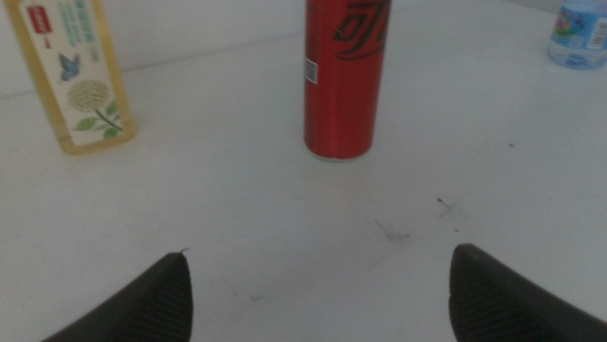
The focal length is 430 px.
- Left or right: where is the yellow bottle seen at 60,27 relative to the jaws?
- Left.
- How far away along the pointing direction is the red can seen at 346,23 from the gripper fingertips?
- That'd be 0.176m.
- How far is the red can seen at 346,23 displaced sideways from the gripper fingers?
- I'd say 0.022m right.
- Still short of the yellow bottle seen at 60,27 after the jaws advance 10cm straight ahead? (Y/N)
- Y
